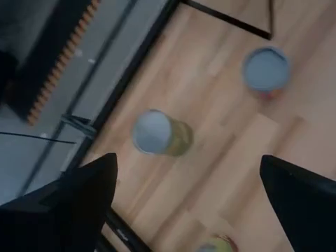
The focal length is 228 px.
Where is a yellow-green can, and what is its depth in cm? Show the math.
Pixel: (157, 134)
Opposite edges: (153, 153), (171, 116)
Apparent size = sqrt((171 - 153)**2 + (153 - 116)**2) = 41 px
Physical size ~ 5.9 cm
Depth = focal length * physical size / apparent size = 228 * 5.9 / 41 = 32.8 cm
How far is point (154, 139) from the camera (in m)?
0.331
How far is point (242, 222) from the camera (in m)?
0.357
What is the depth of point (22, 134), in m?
1.913
